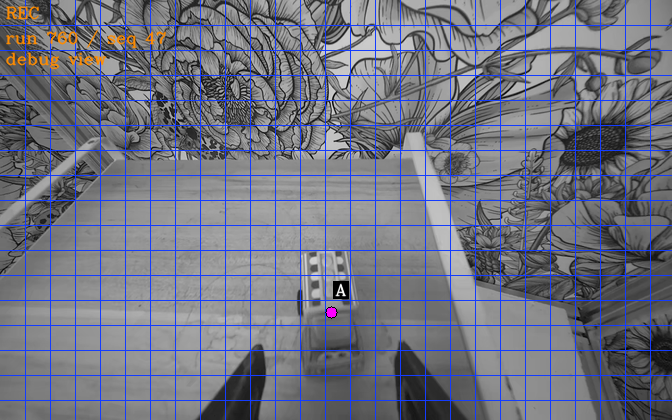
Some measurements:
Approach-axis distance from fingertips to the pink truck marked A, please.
about 1.4 cm
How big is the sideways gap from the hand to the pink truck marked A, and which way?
right: 0.2 cm
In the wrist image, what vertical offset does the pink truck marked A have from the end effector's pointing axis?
up: 0.8 cm
